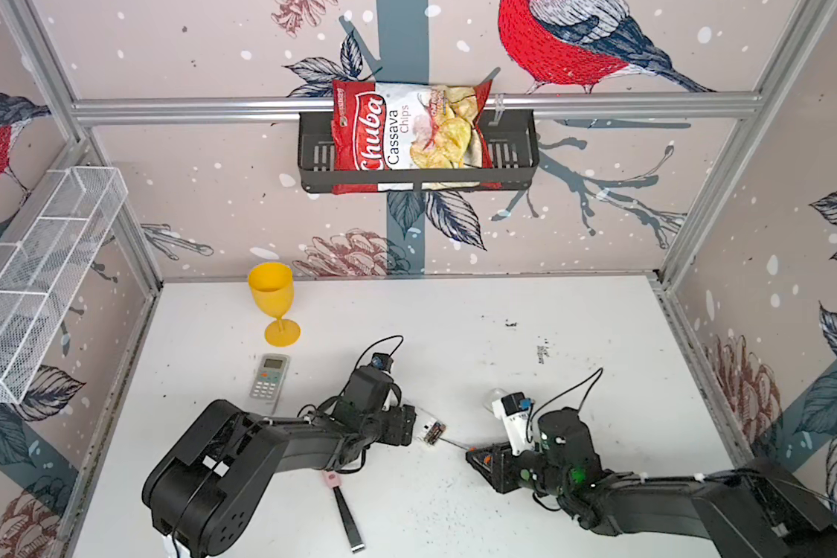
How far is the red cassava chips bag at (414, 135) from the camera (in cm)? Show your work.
Opposite edges: (411, 83), (416, 187)
True size ≈ 16.3 cm
Size in pixels = √((416 - 411)² + (187 - 83)²) = 104 px
Focal length ≈ 540 px
Distance from the camera = focal length × true size / size in pixels = 540 × 16.3 / 104 = 84.6 cm
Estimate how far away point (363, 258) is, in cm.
124.4
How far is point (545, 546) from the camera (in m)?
0.850
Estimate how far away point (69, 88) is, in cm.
92.0
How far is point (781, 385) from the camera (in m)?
0.944
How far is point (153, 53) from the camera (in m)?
0.909
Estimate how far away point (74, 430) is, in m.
0.988
